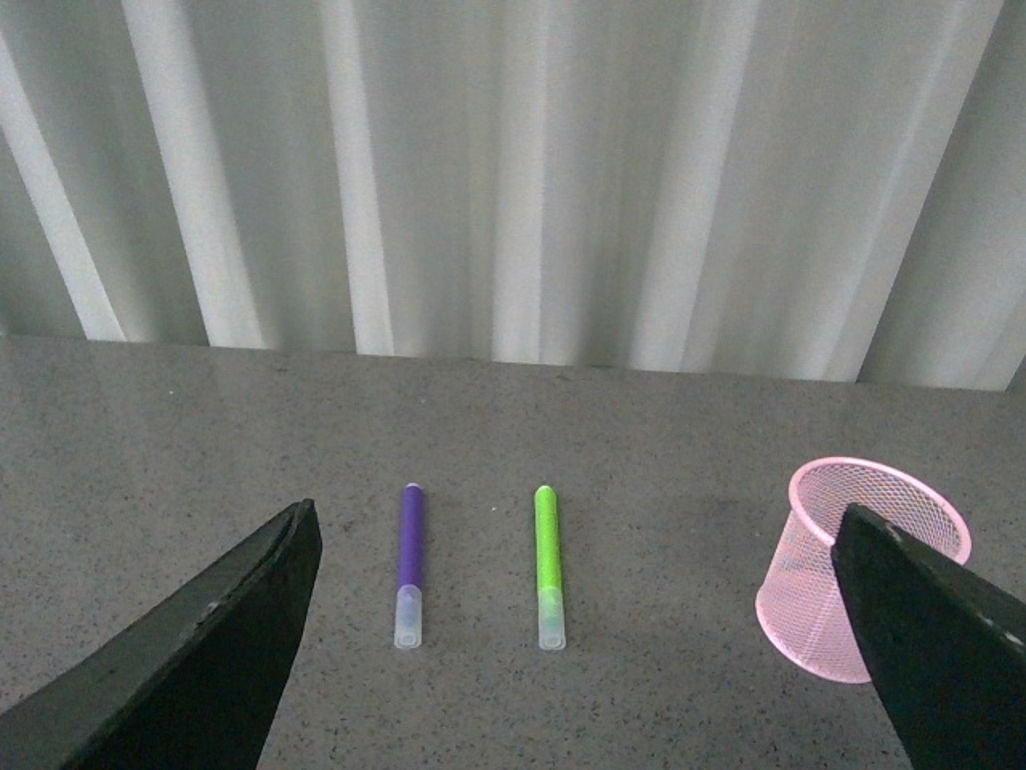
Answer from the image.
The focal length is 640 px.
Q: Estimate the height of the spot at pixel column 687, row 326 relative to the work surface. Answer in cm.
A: The spot at pixel column 687, row 326 is 5.4 cm above the work surface.
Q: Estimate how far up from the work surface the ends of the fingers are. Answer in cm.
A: To bring its tips level with the work surface, the hand must descend 25.4 cm.
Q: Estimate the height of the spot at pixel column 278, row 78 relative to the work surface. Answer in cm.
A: Relative to the work surface, the height of the spot at pixel column 278, row 78 is 26.0 cm.
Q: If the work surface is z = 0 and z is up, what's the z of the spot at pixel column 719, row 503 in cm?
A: Measured up from the work surface, the spot at pixel column 719, row 503 is at 0.0 cm.
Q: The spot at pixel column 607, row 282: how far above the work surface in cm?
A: Measured up from the work surface, the spot at pixel column 607, row 282 is at 8.4 cm.
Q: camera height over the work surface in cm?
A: The lens's height over the work surface is 32.5 cm.
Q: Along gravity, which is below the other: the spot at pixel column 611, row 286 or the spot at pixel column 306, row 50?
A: Of the spot at pixel column 611, row 286 and the spot at pixel column 306, row 50, the spot at pixel column 611, row 286 is lower.
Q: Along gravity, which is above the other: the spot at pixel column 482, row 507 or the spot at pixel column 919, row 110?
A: Of the spot at pixel column 482, row 507 and the spot at pixel column 919, row 110, the spot at pixel column 919, row 110 is higher.
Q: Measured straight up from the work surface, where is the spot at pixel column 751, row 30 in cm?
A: The spot at pixel column 751, row 30 is 31.4 cm above the work surface.
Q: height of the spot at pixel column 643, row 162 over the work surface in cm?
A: Relative to the work surface, the height of the spot at pixel column 643, row 162 is 20.3 cm.
